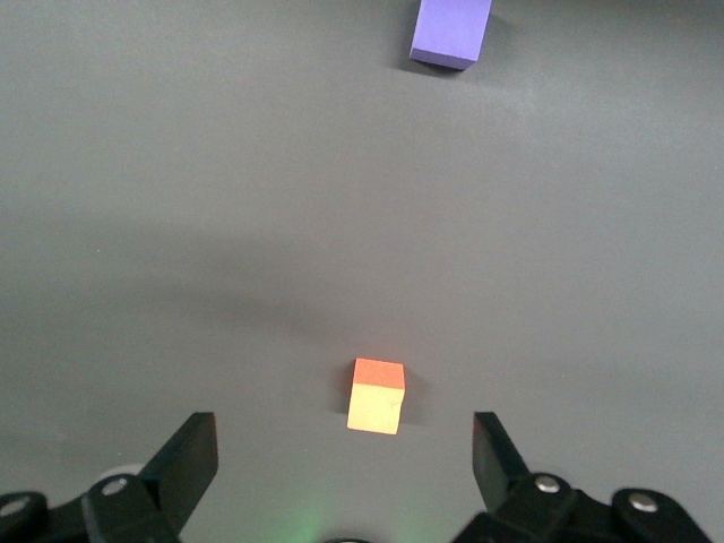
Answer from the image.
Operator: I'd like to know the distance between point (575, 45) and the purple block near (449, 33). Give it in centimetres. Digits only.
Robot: 14.7
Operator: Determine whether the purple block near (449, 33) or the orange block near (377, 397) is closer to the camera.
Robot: purple block
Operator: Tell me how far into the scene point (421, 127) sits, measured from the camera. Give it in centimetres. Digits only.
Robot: 47.8
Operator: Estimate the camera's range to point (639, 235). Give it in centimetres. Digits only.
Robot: 50.3
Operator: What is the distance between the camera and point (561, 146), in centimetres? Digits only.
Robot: 47.8
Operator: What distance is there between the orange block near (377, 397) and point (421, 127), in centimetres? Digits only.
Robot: 30.9
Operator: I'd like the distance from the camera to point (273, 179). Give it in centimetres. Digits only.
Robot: 49.9
